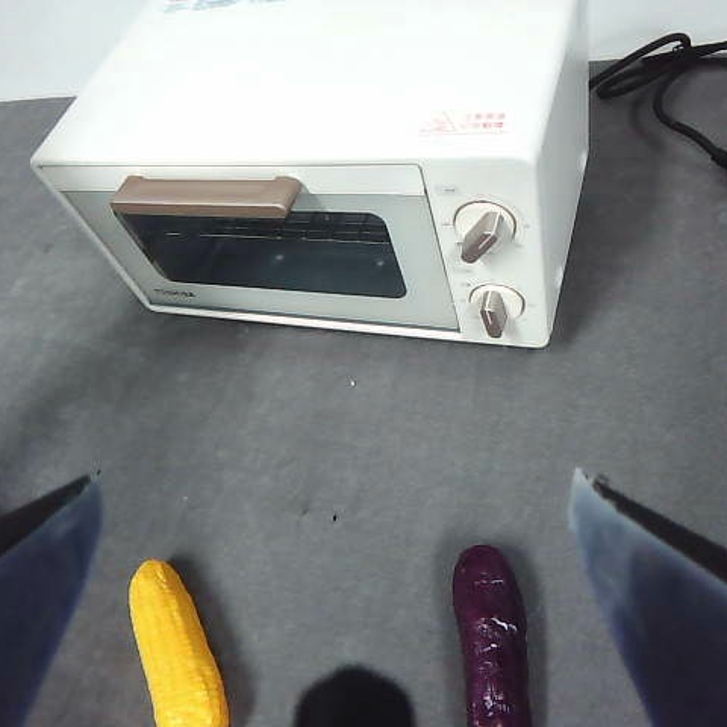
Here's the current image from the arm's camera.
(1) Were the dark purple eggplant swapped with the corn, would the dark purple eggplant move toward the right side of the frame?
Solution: no
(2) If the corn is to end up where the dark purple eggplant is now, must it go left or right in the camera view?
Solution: right
